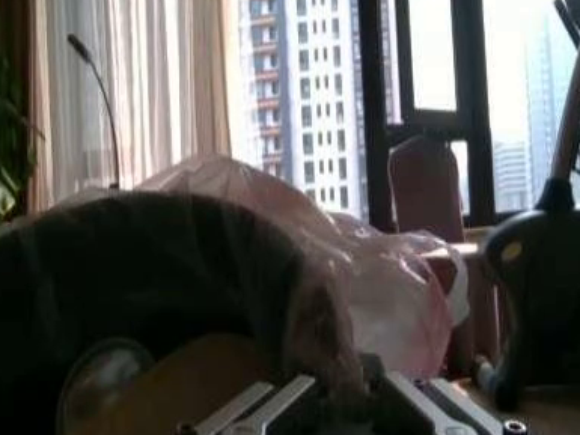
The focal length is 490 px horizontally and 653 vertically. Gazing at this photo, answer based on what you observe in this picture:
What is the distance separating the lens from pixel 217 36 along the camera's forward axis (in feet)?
9.229

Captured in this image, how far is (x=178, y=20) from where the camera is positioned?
2880 millimetres

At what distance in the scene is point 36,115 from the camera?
2925mm

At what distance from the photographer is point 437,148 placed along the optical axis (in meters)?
2.729

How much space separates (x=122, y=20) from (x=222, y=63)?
665 mm

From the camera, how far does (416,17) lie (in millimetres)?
2844

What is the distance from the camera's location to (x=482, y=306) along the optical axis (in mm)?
2162

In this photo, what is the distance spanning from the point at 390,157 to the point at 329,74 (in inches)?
22.56

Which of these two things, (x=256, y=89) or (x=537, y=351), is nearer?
(x=537, y=351)

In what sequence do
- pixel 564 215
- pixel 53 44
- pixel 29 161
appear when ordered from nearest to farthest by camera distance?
pixel 564 215
pixel 29 161
pixel 53 44

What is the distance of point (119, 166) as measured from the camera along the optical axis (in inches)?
114.71

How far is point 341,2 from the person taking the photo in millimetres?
2987

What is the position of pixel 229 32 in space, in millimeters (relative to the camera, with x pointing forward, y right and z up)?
(2824, -345, 803)

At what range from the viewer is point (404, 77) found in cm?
264.7

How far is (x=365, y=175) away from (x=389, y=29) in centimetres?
68.8

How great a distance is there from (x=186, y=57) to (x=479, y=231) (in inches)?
72.49

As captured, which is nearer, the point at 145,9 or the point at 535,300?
the point at 535,300

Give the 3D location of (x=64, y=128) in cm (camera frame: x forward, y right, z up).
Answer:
(295.9, -134.9, 40.0)

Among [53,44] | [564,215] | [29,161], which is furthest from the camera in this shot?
[53,44]

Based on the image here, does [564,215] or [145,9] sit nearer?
[564,215]

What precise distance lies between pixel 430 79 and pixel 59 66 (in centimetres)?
222.8

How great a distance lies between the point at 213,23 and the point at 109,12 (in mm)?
659

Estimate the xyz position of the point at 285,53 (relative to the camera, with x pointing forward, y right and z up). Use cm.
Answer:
(302.0, -2.5, 76.3)
